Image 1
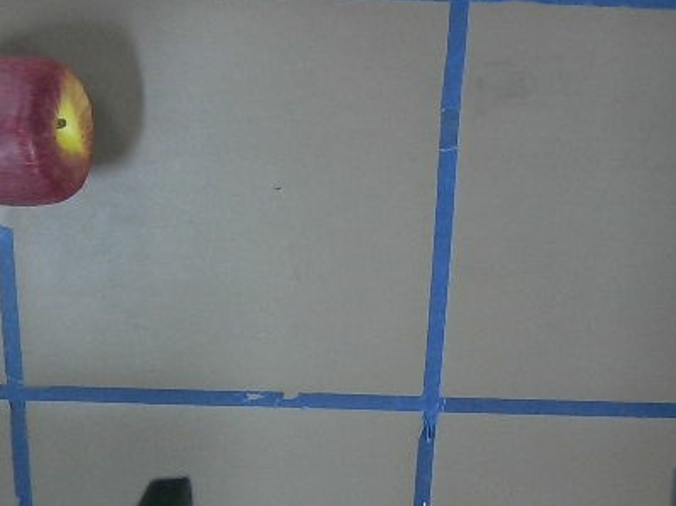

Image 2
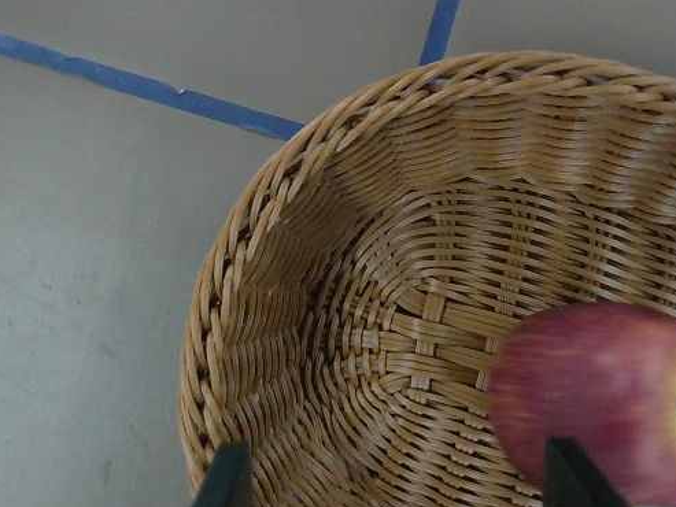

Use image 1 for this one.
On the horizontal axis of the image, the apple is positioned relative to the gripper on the left.
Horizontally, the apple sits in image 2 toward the right.
